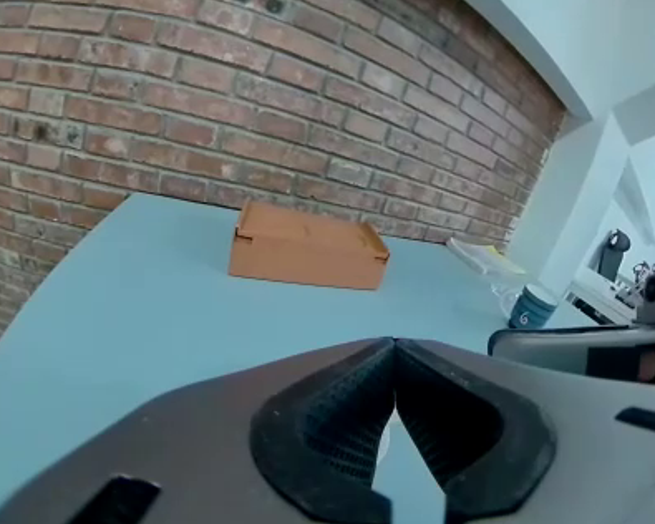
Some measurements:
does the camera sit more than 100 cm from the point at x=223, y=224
No
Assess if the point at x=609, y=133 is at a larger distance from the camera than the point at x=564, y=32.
Yes
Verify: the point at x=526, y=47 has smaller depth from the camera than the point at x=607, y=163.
Yes
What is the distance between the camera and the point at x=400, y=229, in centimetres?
69.1
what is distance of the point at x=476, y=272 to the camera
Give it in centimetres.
62.3
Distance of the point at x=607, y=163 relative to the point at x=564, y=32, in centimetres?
57.3
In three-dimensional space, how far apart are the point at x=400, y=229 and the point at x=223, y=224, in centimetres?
46.2
